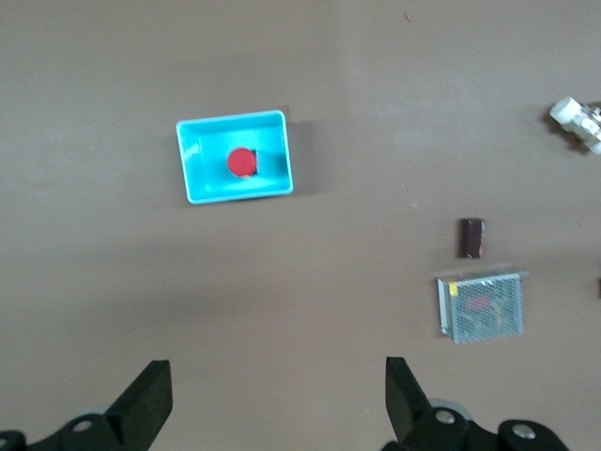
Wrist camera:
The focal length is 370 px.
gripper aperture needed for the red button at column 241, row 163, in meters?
around 0.038 m
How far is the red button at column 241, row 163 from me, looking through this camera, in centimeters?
around 47.9 cm
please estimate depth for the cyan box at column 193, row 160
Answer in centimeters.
around 51.8 cm
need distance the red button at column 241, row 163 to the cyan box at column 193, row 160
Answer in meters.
around 0.085 m
